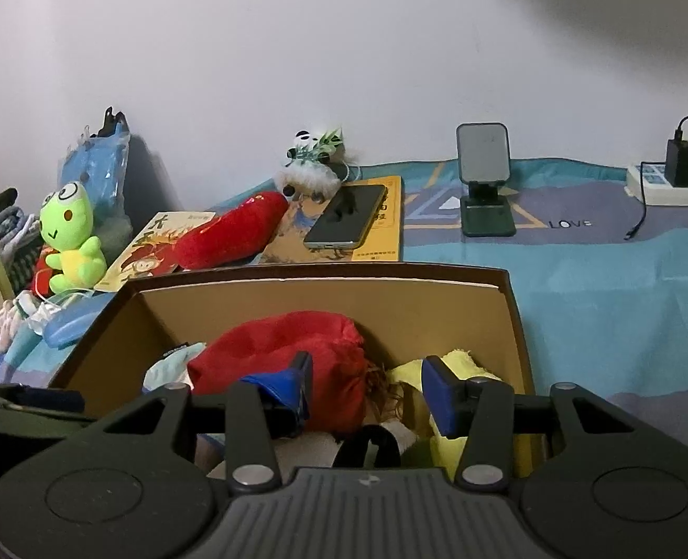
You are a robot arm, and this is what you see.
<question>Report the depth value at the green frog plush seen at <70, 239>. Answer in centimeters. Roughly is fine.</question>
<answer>I'd estimate 53 cm.</answer>
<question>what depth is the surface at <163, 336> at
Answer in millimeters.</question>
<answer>I'd estimate 351 mm.</answer>
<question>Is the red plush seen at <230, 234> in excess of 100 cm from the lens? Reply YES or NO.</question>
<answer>NO</answer>
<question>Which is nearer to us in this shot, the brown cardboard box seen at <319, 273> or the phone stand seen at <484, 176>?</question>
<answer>Going with the brown cardboard box.</answer>
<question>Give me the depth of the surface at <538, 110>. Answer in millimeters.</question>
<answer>Somewhere near 502 mm.</answer>
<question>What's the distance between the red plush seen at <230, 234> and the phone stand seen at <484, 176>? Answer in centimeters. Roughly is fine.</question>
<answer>Looks like 35 cm.</answer>
